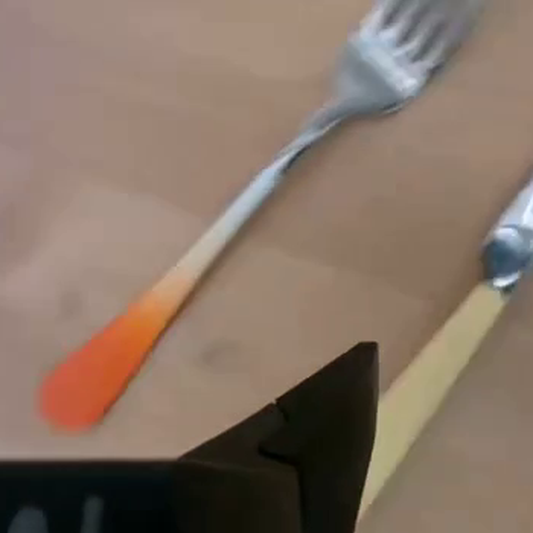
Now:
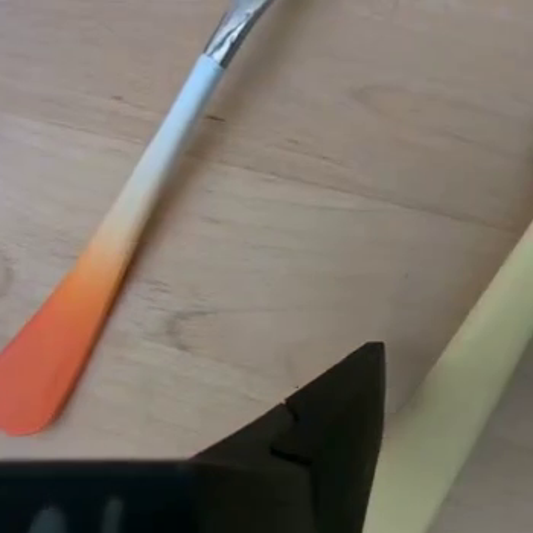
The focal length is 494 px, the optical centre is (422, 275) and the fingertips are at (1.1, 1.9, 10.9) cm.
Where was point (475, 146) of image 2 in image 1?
[436, 245]
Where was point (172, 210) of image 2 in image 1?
[221, 271]
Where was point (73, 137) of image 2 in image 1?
[153, 209]
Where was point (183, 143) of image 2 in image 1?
[242, 224]
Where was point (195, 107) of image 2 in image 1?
[257, 201]
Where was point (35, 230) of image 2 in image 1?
[103, 273]
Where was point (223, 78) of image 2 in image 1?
[279, 182]
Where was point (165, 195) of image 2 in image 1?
[219, 259]
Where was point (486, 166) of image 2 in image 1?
[439, 260]
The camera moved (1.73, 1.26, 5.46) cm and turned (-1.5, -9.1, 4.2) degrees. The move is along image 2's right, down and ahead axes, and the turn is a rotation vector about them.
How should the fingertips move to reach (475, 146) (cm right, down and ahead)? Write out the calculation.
Match in image 1: (436, 245)
Lens distortion: small
With the camera's turn undone = (436, 245) rotated by (1.5, 9.1, -4.2) degrees = (513, 227)
Parallax in y = 227 − 146 = 81 px
Pixels from centre = 227 − 275 = -48 px
Depth = (focal length × move down − pixels from centre × move ahead) / parallax = (494 × 1.26 − (-48) × 5.46) / 81 = (622.44 − (-262.08)) / 81 = 884.52 / 81 = 10.9 cm
Right of the camera = (x − centre x) × depth / focal length = (475 − 422) × 10.9 / 494 = 1.2 cm
Down from the camera = (y − centre y) × depth / focal length = (146 − 275) × 10.9 / 494 = -2.8 cm
Offset = (right, down, depth) − fingertips = (1.2, -2.8, 10.9) − (1.1, 1.9, 10.9) = (0.1, -4.7, 0.0) cm
Would closing now pinch that exact spot? no
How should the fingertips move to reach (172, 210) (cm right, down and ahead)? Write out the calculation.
Match in image 1: (221, 271)
Lens distortion: small
With the camera's turn undone = (221, 271) rotated by (1.5, 9.1, -4.2) degrees = (307, 270)
Parallax in x = 307 − 172 = 135 px
Pixels from centre = 307 − 422 = -115 px
Depth = (focal length × move right − pixels from centre × move ahead) / parallax = (494 × 1.73 − (-115) × 5.46) / 135 = (854.62 − (-627.9)) / 135 = 1482.52 / 135 = 11.0 cm
Right of the camera = (x − centre x) × depth / focal length = (172 − 422) × 11.0 / 494 = -5.6 cm
Down from the camera = (y − centre y) × depth / focal length = (210 − 275) × 11.0 / 494 = -1.4 cm
Offset = (right, down, depth) − fingertips = (-5.6, -1.4, 11.0) − (1.1, 1.9, 10.9) = (-6.7, -3.3, 0.1) cm
Would closing now pinch that exact spot? no
